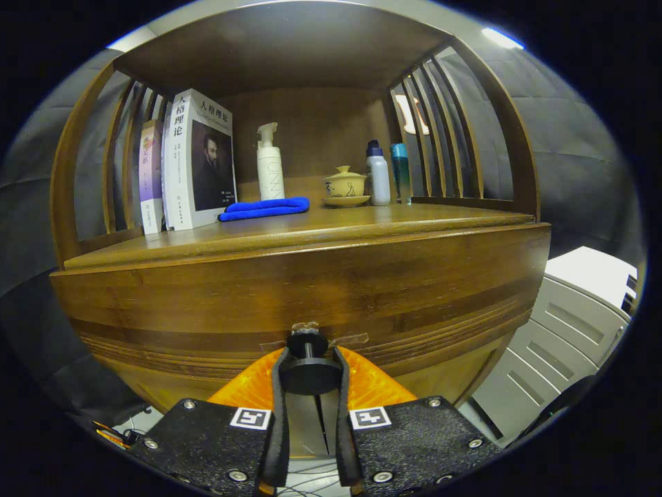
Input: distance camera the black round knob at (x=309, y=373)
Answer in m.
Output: Roughly 0.106 metres
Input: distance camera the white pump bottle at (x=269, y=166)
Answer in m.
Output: Roughly 0.344 metres
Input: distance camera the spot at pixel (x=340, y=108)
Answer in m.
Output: Roughly 0.429 metres
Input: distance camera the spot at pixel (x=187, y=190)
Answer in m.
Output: Roughly 0.245 metres
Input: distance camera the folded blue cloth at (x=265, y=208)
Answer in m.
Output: Roughly 0.324 metres
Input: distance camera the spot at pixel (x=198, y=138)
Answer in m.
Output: Roughly 0.255 metres
